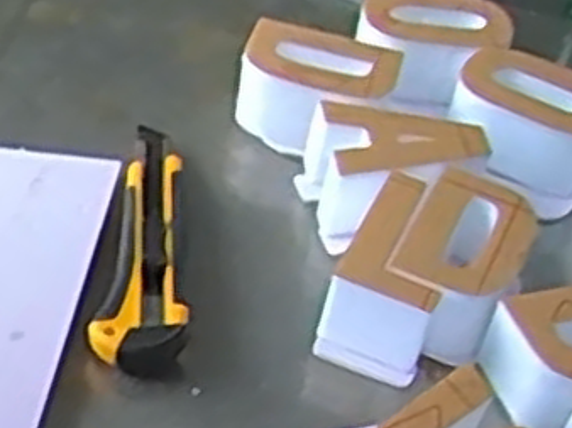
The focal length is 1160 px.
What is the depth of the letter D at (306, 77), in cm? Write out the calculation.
Opposite edges: (242, 52), (392, 91)
Real size ~ 8.4 cm
Size in the image = sqrt((392 - 242)**2 + (91 - 52)**2) = 155 px
Depth = focal length * real size / size in the image = 1160 * 8.4 / 155 = 62.9 cm
